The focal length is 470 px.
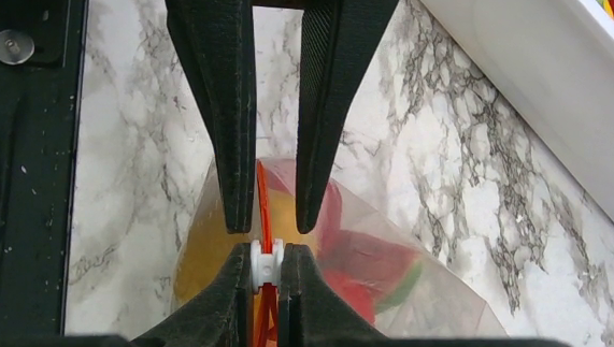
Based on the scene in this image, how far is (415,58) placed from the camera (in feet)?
1.546

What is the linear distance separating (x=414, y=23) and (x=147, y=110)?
0.279 meters

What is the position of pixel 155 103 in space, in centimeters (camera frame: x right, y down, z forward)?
(-12.6, -5.8, 38.5)

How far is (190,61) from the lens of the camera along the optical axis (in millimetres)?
118

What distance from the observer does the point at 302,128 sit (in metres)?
0.131

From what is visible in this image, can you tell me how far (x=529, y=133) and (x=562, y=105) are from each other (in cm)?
6.3

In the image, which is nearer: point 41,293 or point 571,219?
point 41,293

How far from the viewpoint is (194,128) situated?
1.276ft

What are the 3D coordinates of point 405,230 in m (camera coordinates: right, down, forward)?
(0.088, 0.051, 0.416)

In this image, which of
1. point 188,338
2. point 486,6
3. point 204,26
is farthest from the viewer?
point 486,6

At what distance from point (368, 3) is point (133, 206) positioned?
11.62 inches

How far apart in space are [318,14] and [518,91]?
1.278ft

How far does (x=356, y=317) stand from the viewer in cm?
8.6

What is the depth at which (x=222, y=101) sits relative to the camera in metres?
0.115

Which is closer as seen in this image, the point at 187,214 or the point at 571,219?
the point at 187,214

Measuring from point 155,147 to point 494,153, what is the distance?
0.321 metres

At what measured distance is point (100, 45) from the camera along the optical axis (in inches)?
15.22

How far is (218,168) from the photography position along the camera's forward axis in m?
0.124

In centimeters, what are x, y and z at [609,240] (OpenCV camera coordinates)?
(30.8, 6.8, 47.7)

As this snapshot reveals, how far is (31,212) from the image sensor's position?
0.336 metres

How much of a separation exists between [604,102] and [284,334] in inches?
15.92

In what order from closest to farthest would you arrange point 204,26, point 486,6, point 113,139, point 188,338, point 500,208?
1. point 188,338
2. point 204,26
3. point 113,139
4. point 486,6
5. point 500,208

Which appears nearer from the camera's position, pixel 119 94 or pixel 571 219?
pixel 119 94
